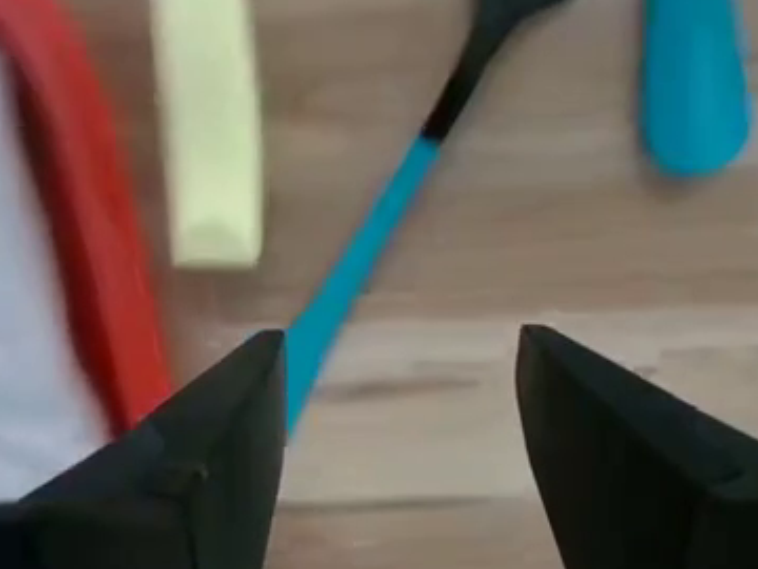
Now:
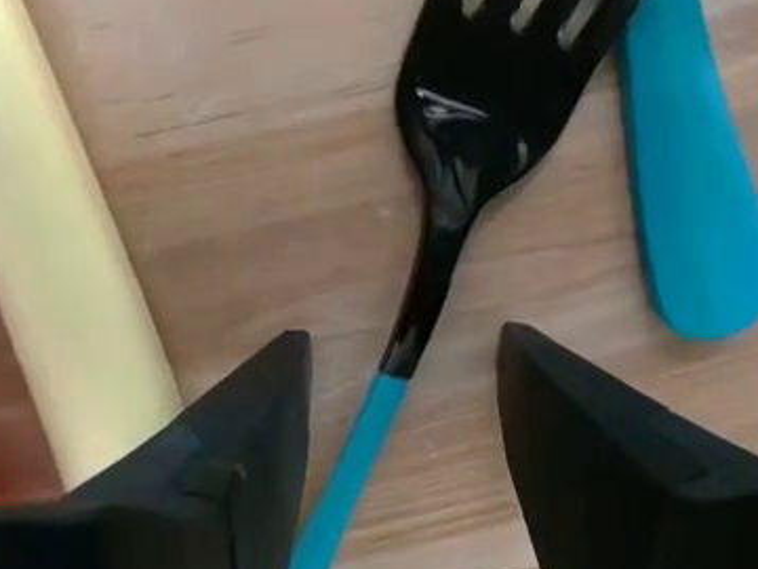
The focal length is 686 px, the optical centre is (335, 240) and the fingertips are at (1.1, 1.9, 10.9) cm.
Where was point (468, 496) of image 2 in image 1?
[467, 284]
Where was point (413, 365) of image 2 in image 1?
[437, 146]
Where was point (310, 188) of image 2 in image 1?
out of view
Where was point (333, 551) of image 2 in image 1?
[344, 313]
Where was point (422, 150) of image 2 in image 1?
out of view
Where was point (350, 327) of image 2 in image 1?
[396, 105]
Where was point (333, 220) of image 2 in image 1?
[404, 14]
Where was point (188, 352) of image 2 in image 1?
[275, 107]
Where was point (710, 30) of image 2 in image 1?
out of view
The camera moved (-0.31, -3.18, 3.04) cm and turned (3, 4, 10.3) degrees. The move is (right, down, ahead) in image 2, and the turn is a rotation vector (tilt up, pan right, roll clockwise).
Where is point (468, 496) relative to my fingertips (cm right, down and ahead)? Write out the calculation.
Match in image 1: (467, 284)
Lens distortion: small
Corrected for the turn = (467, 284) rotated by (-3, -4, -10.3) degrees = (427, 299)
Disparity in y = 299 − 496 = -197 px
Pixels from centre = 299 − 240 = 59 px
Depth = (focal length × move down − pixels from centre × move ahead) ÷ disparity = (686 × (-3.18) − 59 × 3.04) ÷ (-197) = (-2181.48 − 179.36) ÷ (-197) = -2360.84 ÷ (-197) = 12.0 cm
Right of the camera = (x − centre x) × depth ÷ focal length = (468 − 335) × 12.0 ÷ 686 = 2.3 cm
Down from the camera = (y − centre y) × depth ÷ focal length = (496 − 240) × 12.0 ÷ 686 = 4.5 cm
From the fingertips = (right, down, depth) − fingertips = (2.3, 4.5, 12.0) − (1.1, 1.9, 10.9) = (1.2, 2.6, 1.1) cm
Between the fingers? no
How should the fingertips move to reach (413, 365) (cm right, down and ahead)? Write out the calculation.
Match in image 1: (437, 146)
Lens distortion: small
Corrected for the turn = (437, 146) rotated by (-3, -4, -10.3) degrees = (373, 171)
Disparity in y = 171 − 365 = -194 px
Pixels from centre = 171 − 240 = -69 px
Depth = (focal length × move down − pixels from centre × move ahead) ÷ disparity = (686 × (-3.18) − (-69) × 3.04) ÷ (-194) = (-2181.48 − (-209.76)) ÷ (-194) = -1971.72 ÷ (-194) = 10.2 cm
Right of the camera = (x − centre x) × depth ÷ focal length = (413 − 335) × 10.2 ÷ 686 = 1.2 cm
Down from the camera = (y − centre y) × depth ÷ focal length = (365 − 240) × 10.2 ÷ 686 = 1.9 cm
From the fingertips = (right, down, depth) − fingertips = (1.2, 1.9, 10.2) − (1.1, 1.9, 10.9) = (0.1, 0.0, -0.7) cm
Between the fingers? yes
